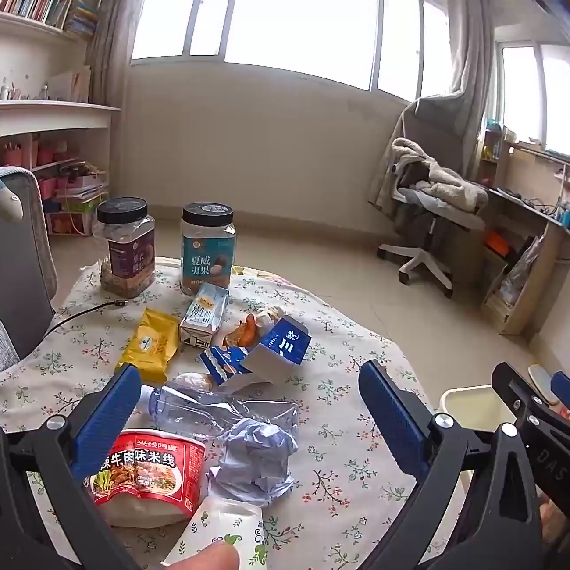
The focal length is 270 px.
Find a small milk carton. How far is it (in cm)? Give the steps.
Pixel: (203, 320)
Edge pixels: (187, 310), (221, 321)
Apparent span = sqrt((221 - 187)^2 + (321 - 310)^2) = 36 px
Physical span ≈ 5.5 cm
Distance = focal length * physical span / apparent span = 270 * 5.5 / 36 = 41.2 cm
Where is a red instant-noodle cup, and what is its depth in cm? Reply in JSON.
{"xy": [151, 474], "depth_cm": 17.5}
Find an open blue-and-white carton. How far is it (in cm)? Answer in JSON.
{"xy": [278, 351], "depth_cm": 31.5}
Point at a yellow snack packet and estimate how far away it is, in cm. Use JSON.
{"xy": [151, 347], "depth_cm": 36.4}
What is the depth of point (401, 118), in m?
1.236
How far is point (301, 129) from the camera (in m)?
1.395
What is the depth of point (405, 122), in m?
1.226
